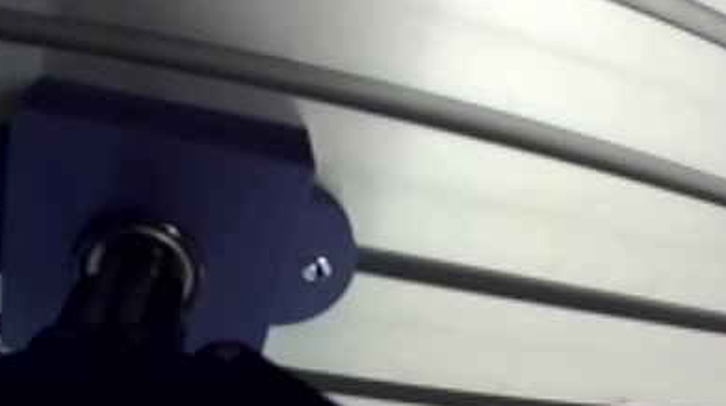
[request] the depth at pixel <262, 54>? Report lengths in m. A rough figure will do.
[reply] approximately 0.18 m
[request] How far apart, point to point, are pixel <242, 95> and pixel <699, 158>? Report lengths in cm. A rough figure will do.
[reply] approximately 15 cm
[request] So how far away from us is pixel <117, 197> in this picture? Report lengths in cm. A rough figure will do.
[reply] approximately 17 cm
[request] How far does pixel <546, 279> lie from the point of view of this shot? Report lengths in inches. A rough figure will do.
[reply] approximately 9 in
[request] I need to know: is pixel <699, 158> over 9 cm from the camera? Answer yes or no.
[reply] yes
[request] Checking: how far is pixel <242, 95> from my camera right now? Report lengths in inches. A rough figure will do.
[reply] approximately 7 in
